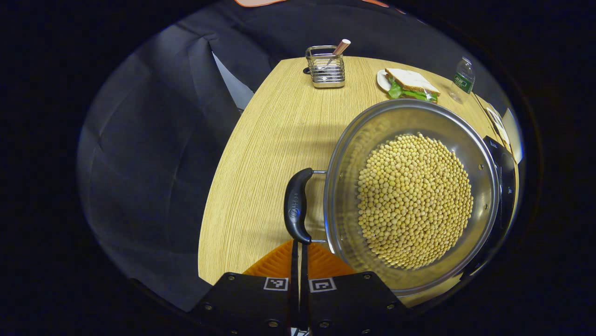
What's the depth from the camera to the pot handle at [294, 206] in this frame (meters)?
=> 0.135 m
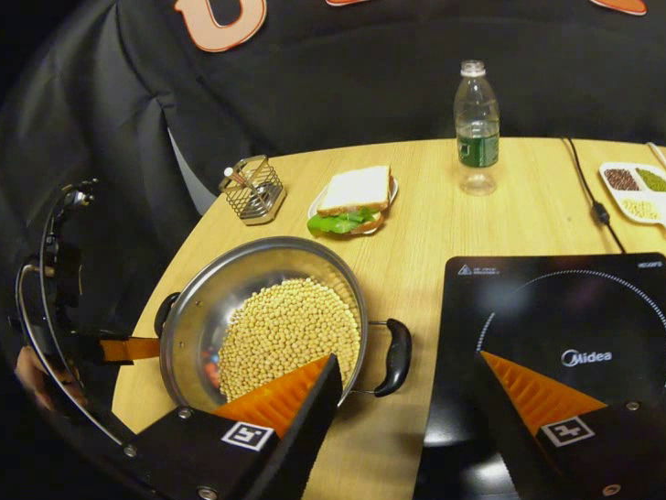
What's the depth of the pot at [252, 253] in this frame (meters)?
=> 0.336 m
